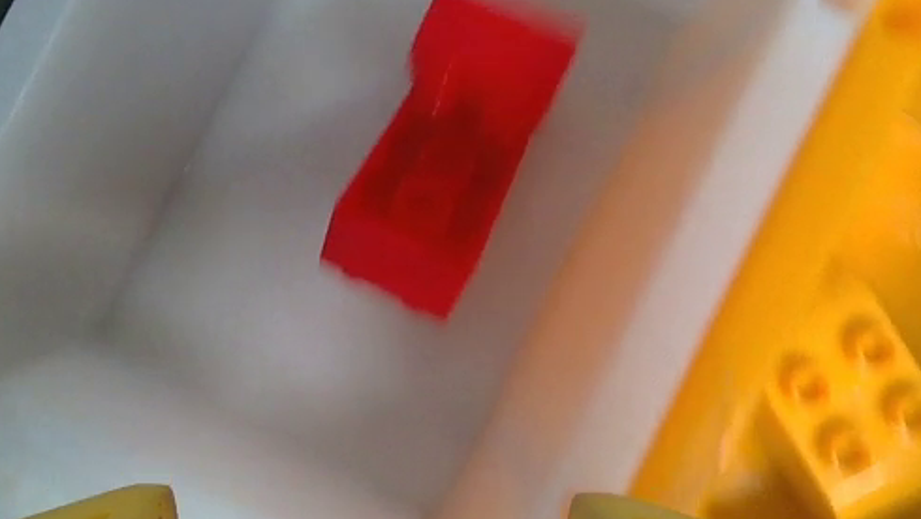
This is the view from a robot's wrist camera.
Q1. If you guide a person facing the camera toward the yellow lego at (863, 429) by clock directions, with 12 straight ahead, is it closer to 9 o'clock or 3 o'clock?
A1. 9 o'clock

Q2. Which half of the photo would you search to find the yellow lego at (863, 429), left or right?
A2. right

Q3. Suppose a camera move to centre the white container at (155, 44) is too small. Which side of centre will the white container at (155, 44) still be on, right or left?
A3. left

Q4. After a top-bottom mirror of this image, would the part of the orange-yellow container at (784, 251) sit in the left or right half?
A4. right

